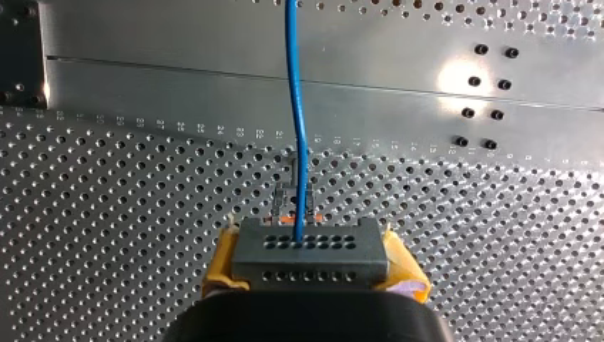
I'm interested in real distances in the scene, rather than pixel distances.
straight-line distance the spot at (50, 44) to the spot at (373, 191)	0.349 m.
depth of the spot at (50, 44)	0.409 m.
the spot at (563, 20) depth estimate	0.408 m.
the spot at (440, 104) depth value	0.430 m.
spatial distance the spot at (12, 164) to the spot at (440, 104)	0.442 m.
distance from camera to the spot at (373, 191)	0.458 m.
